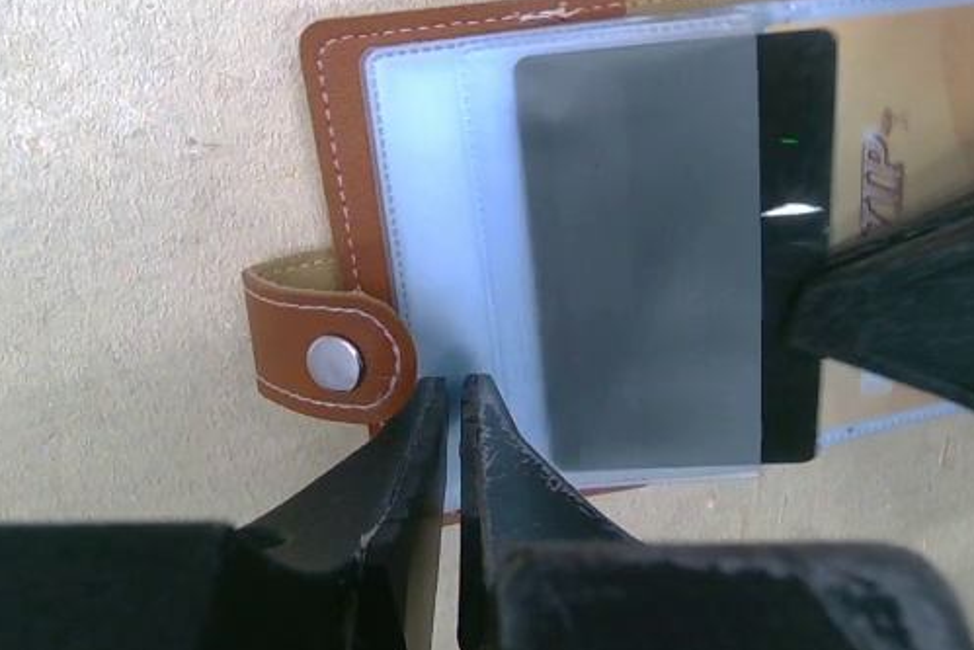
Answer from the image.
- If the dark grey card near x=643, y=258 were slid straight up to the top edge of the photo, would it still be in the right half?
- yes
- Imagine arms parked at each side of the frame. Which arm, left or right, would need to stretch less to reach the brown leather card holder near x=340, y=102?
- left
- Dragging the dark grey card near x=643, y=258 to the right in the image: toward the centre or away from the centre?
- away from the centre
